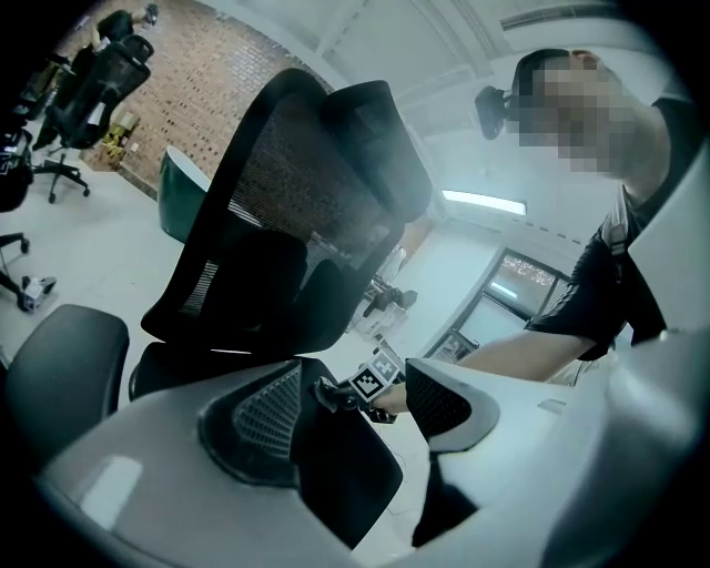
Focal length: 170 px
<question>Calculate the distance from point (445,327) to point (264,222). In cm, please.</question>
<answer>roughly 273.1 cm</answer>
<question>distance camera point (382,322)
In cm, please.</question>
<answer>roughly 258.5 cm</answer>
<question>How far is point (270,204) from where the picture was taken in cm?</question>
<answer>roughly 25.1 cm</answer>
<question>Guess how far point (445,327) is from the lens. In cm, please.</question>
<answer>roughly 235.9 cm</answer>
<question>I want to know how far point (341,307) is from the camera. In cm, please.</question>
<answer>roughly 46.7 cm</answer>
